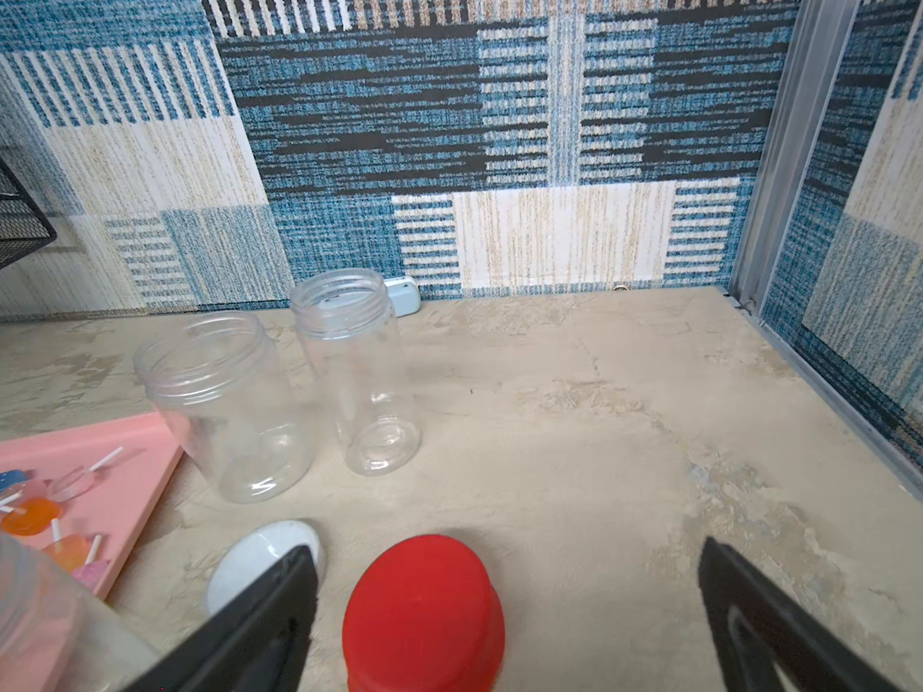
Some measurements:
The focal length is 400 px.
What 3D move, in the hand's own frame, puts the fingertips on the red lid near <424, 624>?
Left by 37 millimetres, then down by 85 millimetres, then forward by 39 millimetres
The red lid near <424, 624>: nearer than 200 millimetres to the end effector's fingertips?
Yes
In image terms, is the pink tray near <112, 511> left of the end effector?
Yes
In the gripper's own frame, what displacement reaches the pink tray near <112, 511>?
Left by 257 millimetres, then down by 113 millimetres, then forward by 118 millimetres
